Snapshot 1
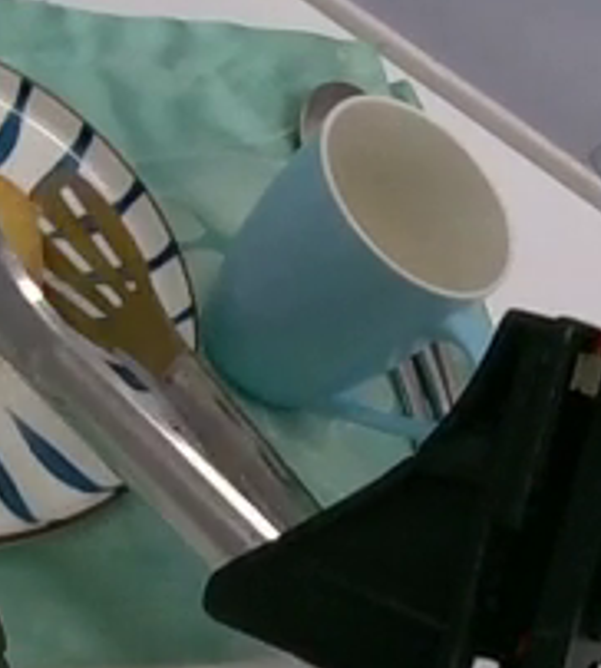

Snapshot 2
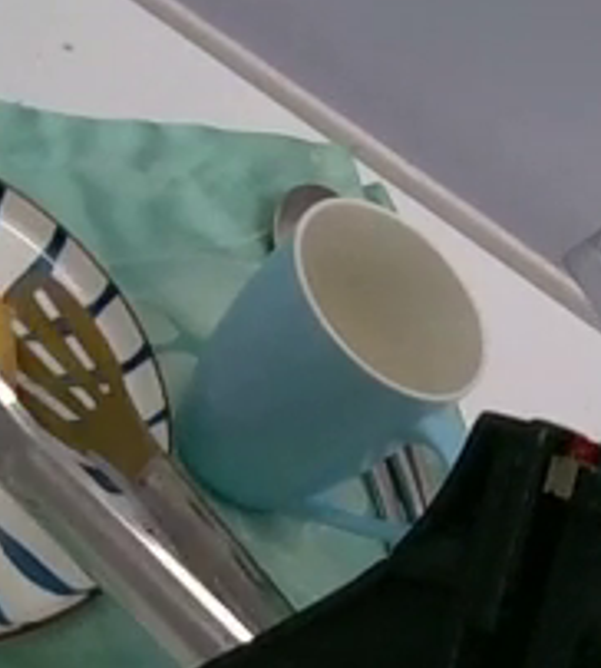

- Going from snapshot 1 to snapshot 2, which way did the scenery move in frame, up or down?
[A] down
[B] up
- [A]
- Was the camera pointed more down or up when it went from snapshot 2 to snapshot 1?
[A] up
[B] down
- [B]
